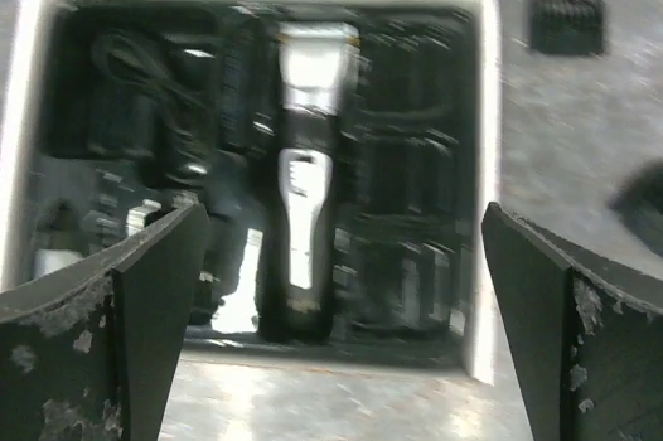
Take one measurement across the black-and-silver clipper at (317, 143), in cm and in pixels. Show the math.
Actual size ≈ 17.5 cm
Endpoints: (316, 325), (319, 23)
Size in pixels = sqrt((319 - 316)^2 + (325 - 23)^2) = 302 px
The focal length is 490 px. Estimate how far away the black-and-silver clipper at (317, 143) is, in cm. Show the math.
Depth = focal length * actual size / size in pixels = 490 * 17.5 / 302 = 28.4 cm
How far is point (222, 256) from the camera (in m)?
0.27
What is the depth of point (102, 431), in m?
0.09
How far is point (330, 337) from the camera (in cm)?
26.1
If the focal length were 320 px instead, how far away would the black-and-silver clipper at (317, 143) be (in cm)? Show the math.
Depth = focal length * actual size / size in pixels = 320 * 17.5 / 302 = 18.5 cm
